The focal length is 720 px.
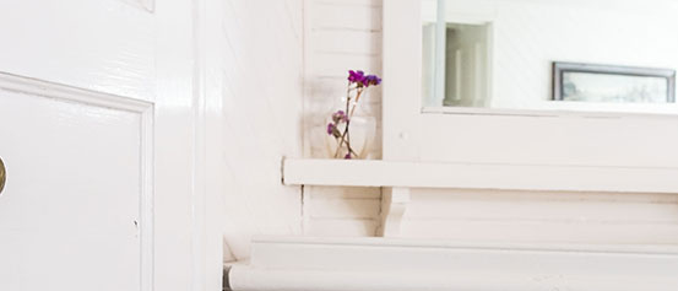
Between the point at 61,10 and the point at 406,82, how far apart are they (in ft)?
3.01

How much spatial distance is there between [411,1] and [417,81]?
167 mm

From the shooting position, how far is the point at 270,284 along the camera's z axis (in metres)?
1.04

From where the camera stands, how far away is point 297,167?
4.62 ft

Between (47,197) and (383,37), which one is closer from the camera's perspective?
(47,197)

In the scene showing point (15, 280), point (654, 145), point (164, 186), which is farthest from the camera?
point (654, 145)

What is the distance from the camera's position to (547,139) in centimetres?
150

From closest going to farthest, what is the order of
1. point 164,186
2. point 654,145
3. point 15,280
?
point 15,280
point 164,186
point 654,145

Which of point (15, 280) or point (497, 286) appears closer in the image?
point (15, 280)

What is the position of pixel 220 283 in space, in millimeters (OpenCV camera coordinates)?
(-168, 195, 1010)

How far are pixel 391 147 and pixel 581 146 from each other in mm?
400

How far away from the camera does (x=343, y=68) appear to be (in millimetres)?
1547

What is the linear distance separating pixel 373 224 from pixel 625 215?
1.77ft

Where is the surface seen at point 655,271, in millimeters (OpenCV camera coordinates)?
(434, 173, 970)

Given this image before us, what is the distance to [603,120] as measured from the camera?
150cm

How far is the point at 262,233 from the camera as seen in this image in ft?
4.01

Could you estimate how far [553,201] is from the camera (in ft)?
5.00

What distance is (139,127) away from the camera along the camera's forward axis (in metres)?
0.83

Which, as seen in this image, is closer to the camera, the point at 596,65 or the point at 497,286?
the point at 497,286

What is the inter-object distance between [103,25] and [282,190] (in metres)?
0.71

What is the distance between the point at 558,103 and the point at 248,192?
0.71 meters

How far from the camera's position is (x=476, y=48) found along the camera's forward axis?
152cm

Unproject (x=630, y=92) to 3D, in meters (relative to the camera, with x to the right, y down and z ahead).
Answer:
(0.61, -0.11, 1.50)
